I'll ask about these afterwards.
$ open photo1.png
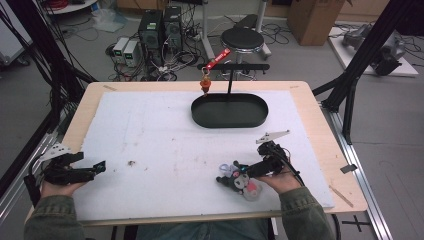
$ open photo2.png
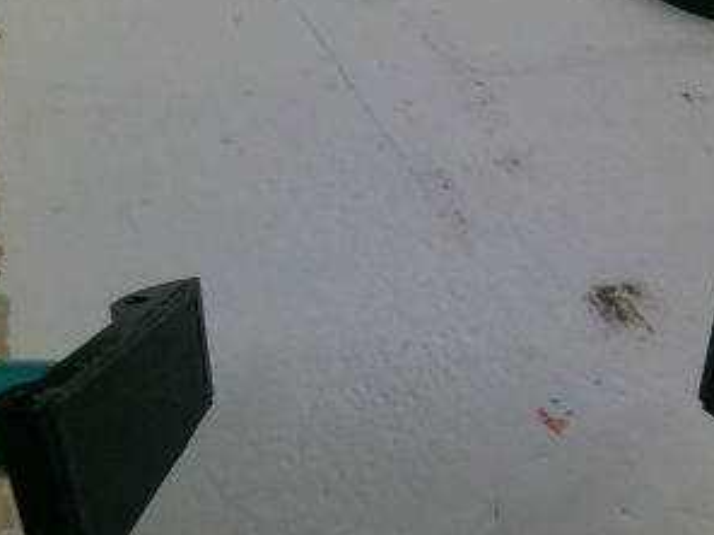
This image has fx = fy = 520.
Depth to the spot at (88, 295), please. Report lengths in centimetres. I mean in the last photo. 15.7
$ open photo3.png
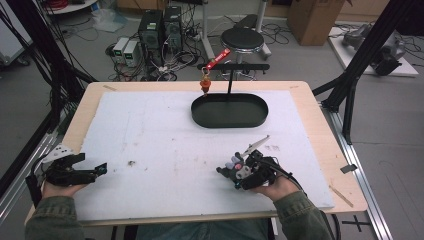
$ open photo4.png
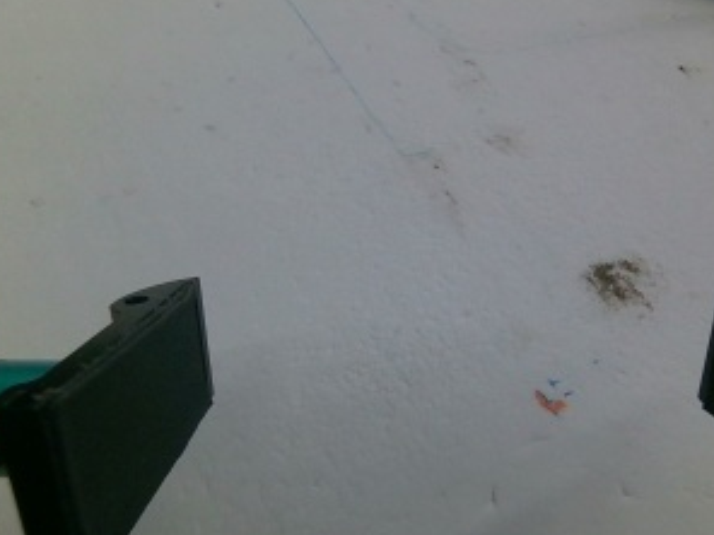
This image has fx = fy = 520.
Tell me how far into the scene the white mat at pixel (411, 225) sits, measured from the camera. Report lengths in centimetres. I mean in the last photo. 17.5
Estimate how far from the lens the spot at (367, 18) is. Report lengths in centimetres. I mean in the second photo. 27.0
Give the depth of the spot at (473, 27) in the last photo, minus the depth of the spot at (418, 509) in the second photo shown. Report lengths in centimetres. 13.0
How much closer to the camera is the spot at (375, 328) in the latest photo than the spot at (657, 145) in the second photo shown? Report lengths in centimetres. 7.8
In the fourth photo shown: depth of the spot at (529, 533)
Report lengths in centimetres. 12.0
